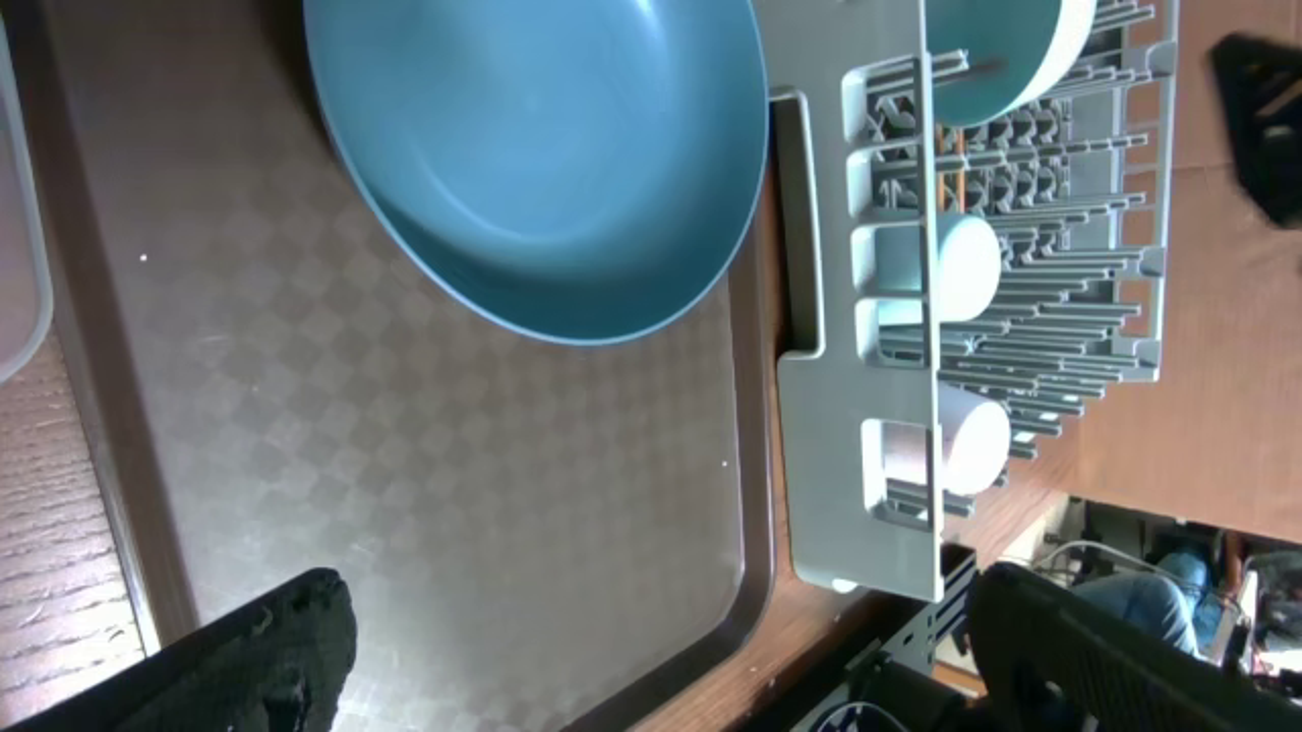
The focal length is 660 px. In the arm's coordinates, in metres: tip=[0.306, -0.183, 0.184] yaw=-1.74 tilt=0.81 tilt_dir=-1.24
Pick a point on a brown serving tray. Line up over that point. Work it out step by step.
Brown serving tray: at (407, 489)
Going straight down, the gripper lands at: (293, 419)
Gap right in the image ≈ 0.040 m
Gap up in the image ≈ -0.034 m
Image right, in the arm's axes = (cos(yaw), sin(yaw)) = (cos(-1.74), sin(-1.74)) = (-0.168, -0.986)
Image up, in the arm's axes = (-sin(yaw), cos(yaw)) = (0.986, -0.168)
Move = gap right × image right + gap up × image up = 0.040 × (-0.168, -0.986) + (-0.034) × (0.986, -0.168) = (-0.040, -0.034) m
Target = tip + move = (0.306, -0.183) + (-0.040, -0.034) = (0.266, -0.217) m
Length of the move = √((-0.040)² + (-0.034)²) = 0.052 m
Lined up before the move (within 0.02 m)? 0.052 ≥ 0.02, so no
